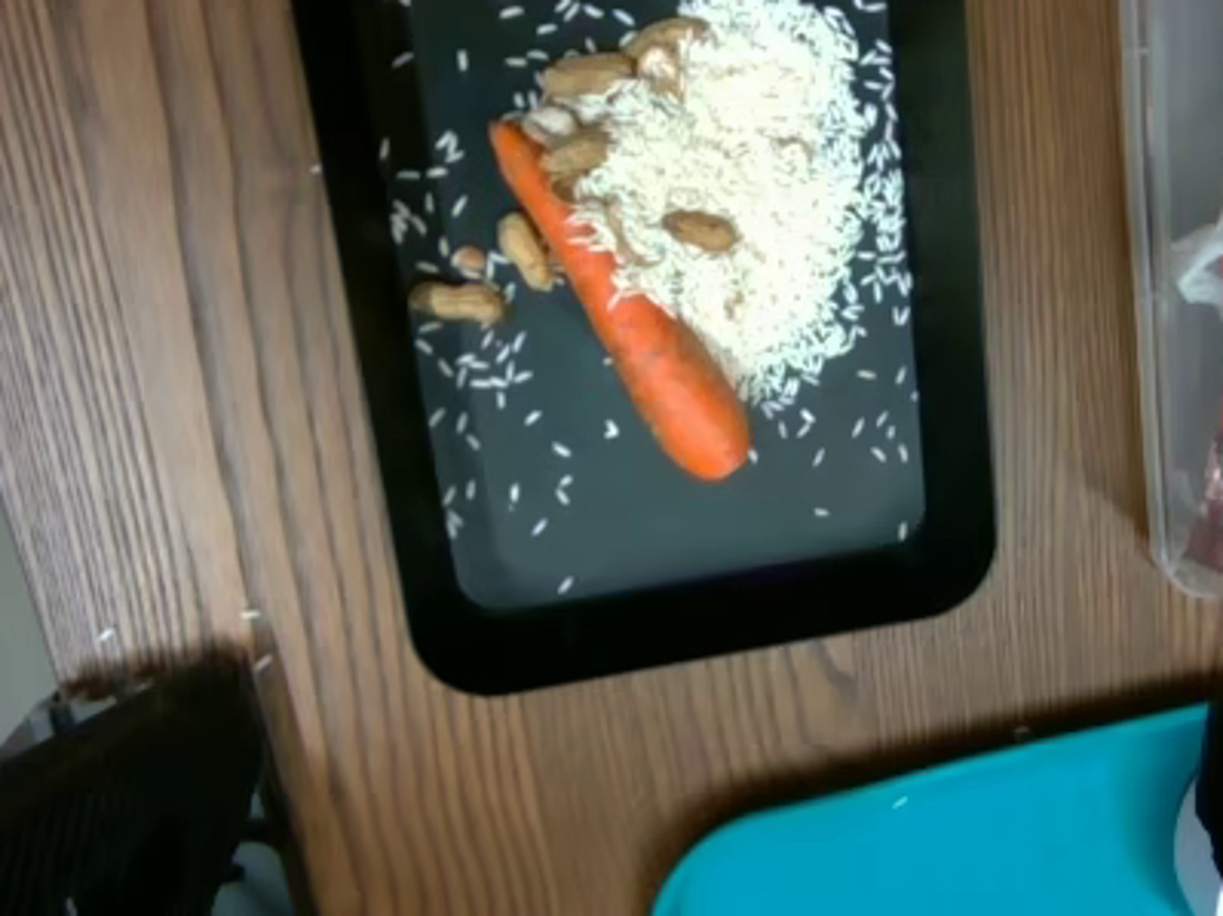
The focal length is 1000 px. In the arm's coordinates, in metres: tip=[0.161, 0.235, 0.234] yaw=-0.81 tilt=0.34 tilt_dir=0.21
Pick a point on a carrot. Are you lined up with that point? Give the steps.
Carrot: at (685, 399)
Spot straight below the gripper: (599, 352)
Offset right in the picture ≈ 0.026 m
Offset up in the picture ≈ -0.012 m
Picture right, in the arm's axes = (cos(yaw), sin(yaw)) = (cos(-0.81), sin(-0.81)) = (0.689, -0.724)
Picture up, in the arm's axes = (-sin(yaw), cos(yaw)) = (0.724, 0.689)
Move = offset right × picture right + offset up × picture up = 0.026 × (0.689, -0.724) + (-0.012) × (0.724, 0.689) = (0.009, -0.027) m
Target = tip + move = (0.161, 0.235) + (0.009, -0.027) = (0.170, 0.208) m
Distance to move = √(0.009² + (-0.027)²) = 0.028 m
Lined up (within 0.02 m)? 0.028 ≥ 0.02, so no
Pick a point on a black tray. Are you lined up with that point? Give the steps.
Black tray: at (678, 568)
Spot straight below the gripper: (599, 352)
Offset right in the picture ≈ 0.027 m
Offset up in the picture ≈ -0.076 m
Picture right, in the arm's axes = (cos(yaw), sin(yaw)) = (cos(-0.81), sin(-0.81)) = (0.689, -0.724)
Picture up, in the arm's axes = (-sin(yaw), cos(yaw)) = (0.724, 0.689)
Move = offset right × picture right + offset up × picture up = 0.027 × (0.689, -0.724) + (-0.076) × (0.724, 0.689) = (-0.036, -0.072) m
Target = tip + move = (0.161, 0.235) + (-0.036, -0.072) = (0.125, 0.163) m
Distance to move = √((-0.036)² + (-0.072)²) = 0.080 m
Lined up (within 0.02 m)? 0.080 ≥ 0.02, so no
